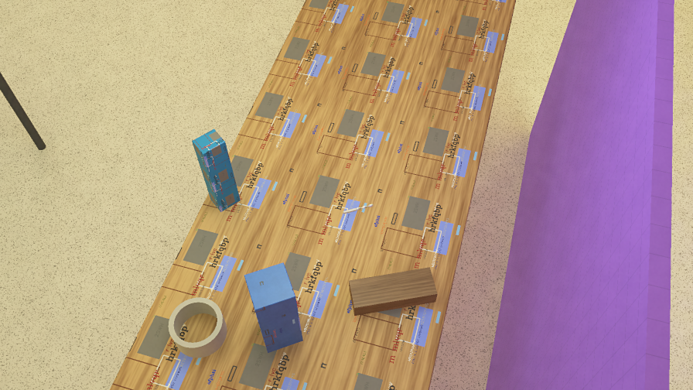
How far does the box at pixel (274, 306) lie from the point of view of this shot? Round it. approximately 102 cm
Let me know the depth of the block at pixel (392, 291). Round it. approximately 118 cm
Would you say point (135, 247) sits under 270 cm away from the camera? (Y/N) Y
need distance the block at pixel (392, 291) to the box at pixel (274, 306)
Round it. approximately 26 cm
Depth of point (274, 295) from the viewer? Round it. approximately 102 cm
